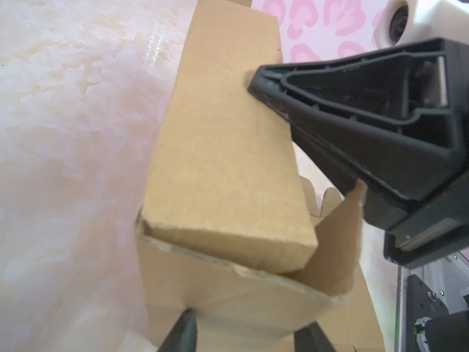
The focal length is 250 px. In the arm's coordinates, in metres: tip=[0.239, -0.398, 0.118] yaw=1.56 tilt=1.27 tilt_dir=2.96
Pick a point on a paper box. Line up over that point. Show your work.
Paper box: at (224, 228)
Where the gripper would land: (242, 325)
Gap right in the image ≈ -0.026 m
Gap up in the image ≈ 0.011 m
Image right, in the arm's axes = (cos(yaw), sin(yaw)) = (cos(1.56), sin(1.56)) = (0.011, 1.000)
Image up, in the arm's axes = (-sin(yaw), cos(yaw)) = (-1.000, 0.011)
Move = gap right × image right + gap up × image up = -0.026 × (0.011, 1.000) + 0.011 × (-1.000, 0.011) = (-0.011, -0.026) m
Target = tip + move = (0.239, -0.398) + (-0.011, -0.026) = (0.228, -0.424) m
Distance to move = √((-0.011)² + (-0.026)²) = 0.028 m
Already lined up (within 0.02 m)? 0.028 ≥ 0.02, so no
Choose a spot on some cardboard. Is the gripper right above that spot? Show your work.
Cardboard: at (341, 329)
Where the gripper would land: (242, 325)
Gap right in the image ≈ 0.182 m
Gap up in the image ≈ 0.047 m
Image right, in the arm's axes = (cos(yaw), sin(yaw)) = (cos(1.56), sin(1.56)) = (0.011, 1.000)
Image up, in the arm's axes = (-sin(yaw), cos(yaw)) = (-1.000, 0.011)
Move = gap right × image right + gap up × image up = 0.182 × (0.011, 1.000) + 0.047 × (-1.000, 0.011) = (-0.045, 0.183) m
Target = tip + move = (0.239, -0.398) + (-0.045, 0.183) = (0.194, -0.215) m
Distance to move = √((-0.045)² + 0.183²) = 0.188 m
Lined up (within 0.02 m)? 0.188 ≥ 0.02, so no
